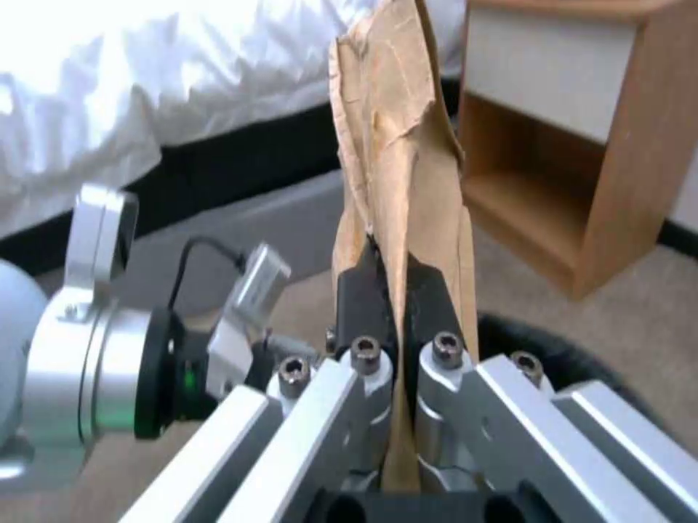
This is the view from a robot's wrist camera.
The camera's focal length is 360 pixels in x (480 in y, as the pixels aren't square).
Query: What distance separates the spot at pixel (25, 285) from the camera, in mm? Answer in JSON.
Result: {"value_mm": 222}
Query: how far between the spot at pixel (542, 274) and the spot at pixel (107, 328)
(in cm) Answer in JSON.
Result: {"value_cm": 86.8}
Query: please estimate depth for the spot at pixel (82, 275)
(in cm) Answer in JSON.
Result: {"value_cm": 23.1}
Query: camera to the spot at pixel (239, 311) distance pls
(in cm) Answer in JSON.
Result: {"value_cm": 25.3}
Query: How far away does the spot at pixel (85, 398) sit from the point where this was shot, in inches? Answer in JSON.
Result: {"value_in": 8.6}
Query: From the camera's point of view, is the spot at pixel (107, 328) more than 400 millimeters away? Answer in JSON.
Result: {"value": false}
